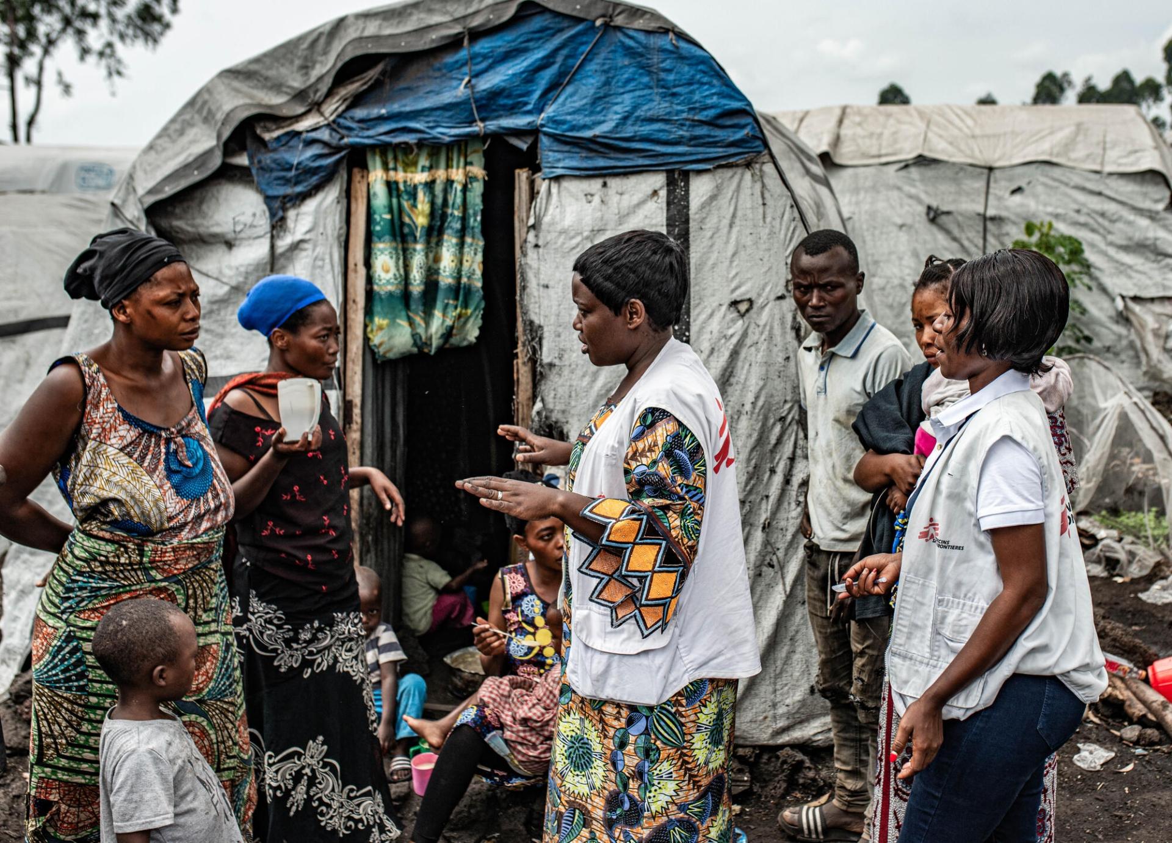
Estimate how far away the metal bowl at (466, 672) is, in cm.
457.0
